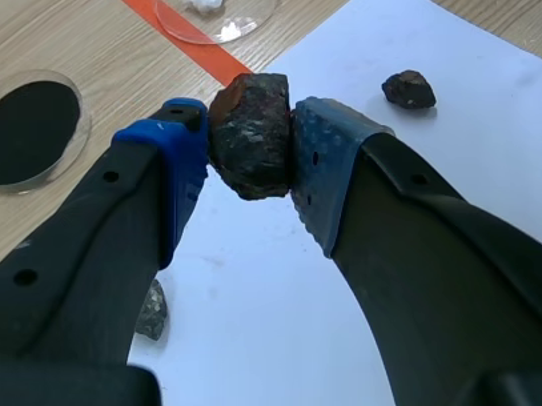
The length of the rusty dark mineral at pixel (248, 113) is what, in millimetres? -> 35mm.
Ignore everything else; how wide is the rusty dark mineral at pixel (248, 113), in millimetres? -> 22mm.
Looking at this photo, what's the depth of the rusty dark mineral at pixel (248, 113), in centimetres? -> 14.3cm.
